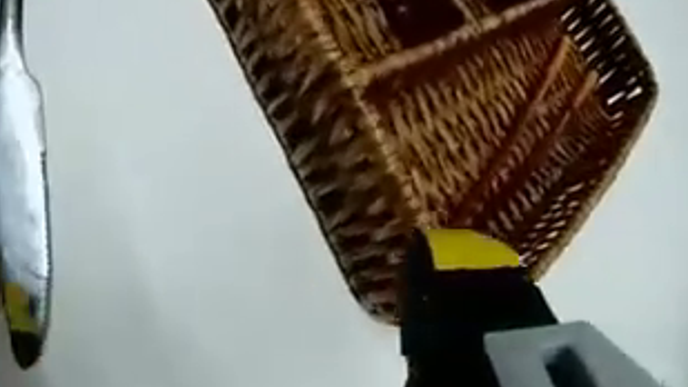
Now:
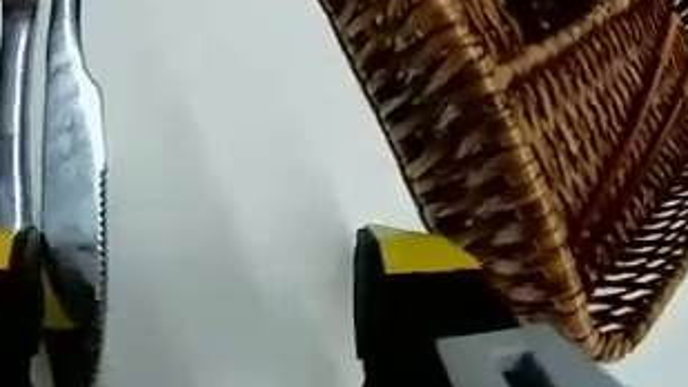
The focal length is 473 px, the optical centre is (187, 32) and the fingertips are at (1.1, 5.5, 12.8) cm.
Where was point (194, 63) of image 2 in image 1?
[114, 69]
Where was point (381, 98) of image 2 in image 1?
[268, 98]
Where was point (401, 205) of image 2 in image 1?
[288, 187]
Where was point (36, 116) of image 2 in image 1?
out of view
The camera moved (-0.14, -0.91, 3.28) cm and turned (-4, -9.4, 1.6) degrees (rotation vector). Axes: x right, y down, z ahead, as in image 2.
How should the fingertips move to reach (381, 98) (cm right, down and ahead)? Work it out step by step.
Same point in image 1: (268, 98)
Lens distortion: too large to triangulate
Depth by eye ≈ 14.5 cm
Right of the camera ≈ 6.4 cm
Down from the camera ≈ 2.2 cm
Offset = (right, down, depth) − fingertips = (6.4, 2.2, 14.5) − (1.1, 5.5, 12.8) = (5.3, -3.3, 1.7) cm
Is that point where the fingertips would close? no
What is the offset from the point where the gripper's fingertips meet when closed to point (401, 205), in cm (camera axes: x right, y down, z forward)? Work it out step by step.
Same point in image 1: (288, 187)
Lens distortion: too large to triangulate
Depth by eye ≈ 13.4 cm
Right of the camera ≈ 6.9 cm
Down from the camera ≈ 5.6 cm
Offset = (right, down, depth) − fingertips = (6.9, 5.6, 13.4) − (1.1, 5.5, 12.8) = (5.8, 0.1, 0.6) cm
Is that point where the fingertips would close? no
